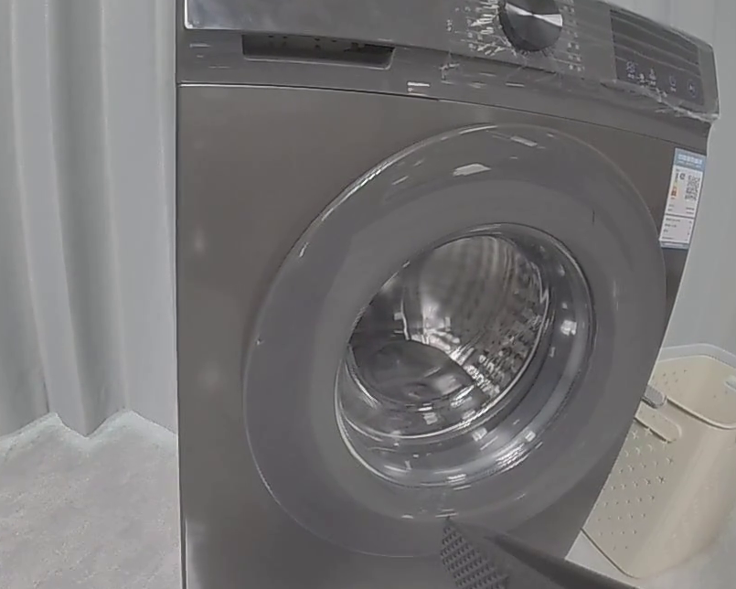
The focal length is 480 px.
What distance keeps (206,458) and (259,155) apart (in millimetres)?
301

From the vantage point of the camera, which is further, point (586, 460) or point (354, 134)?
point (586, 460)

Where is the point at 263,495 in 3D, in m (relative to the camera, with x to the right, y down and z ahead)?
(-0.104, 0.219, 0.488)

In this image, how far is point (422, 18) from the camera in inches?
14.28

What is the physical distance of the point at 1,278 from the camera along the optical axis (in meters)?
0.76

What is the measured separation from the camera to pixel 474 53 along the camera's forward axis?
1.258ft

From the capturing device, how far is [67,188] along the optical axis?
73.6 centimetres

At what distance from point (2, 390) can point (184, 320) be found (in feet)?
2.51

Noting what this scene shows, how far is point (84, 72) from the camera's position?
2.313ft

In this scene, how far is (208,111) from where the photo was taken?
339 millimetres

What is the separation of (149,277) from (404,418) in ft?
1.86

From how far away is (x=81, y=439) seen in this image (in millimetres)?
910

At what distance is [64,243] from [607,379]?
0.90 meters

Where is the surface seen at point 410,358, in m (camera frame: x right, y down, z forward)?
(0.059, 0.086, 0.670)

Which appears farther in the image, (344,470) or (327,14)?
(344,470)

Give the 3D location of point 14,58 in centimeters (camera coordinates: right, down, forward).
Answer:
(-61.4, -44.8, 64.6)

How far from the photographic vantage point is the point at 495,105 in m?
0.41

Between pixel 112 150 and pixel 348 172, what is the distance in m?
0.62

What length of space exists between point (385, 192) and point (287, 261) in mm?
103

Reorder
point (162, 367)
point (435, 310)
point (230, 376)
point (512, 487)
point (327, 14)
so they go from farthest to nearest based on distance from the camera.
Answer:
point (162, 367) > point (435, 310) > point (512, 487) > point (230, 376) > point (327, 14)

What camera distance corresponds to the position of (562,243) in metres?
0.50

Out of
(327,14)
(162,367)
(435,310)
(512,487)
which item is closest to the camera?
(327,14)

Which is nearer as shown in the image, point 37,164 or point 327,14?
point 327,14
